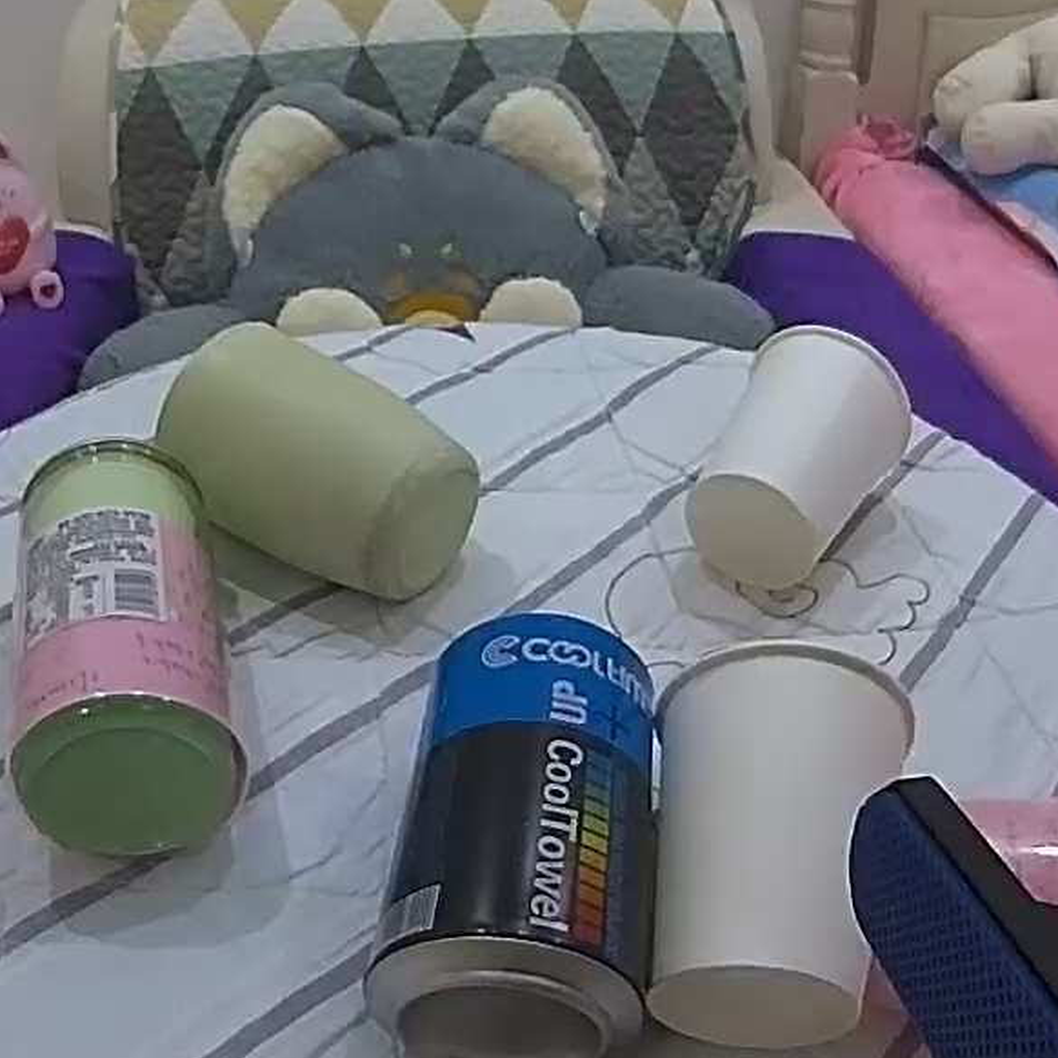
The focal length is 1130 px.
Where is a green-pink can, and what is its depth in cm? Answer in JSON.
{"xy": [126, 671], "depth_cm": 28.4}
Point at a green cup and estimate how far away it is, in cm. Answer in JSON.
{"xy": [317, 462], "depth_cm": 38.5}
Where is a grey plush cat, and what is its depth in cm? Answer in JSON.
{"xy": [408, 235], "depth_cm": 99.0}
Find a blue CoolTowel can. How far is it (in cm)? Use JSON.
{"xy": [526, 844], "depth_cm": 23.9}
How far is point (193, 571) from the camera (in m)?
0.339
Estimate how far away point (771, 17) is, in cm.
119.8
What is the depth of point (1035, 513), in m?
0.422
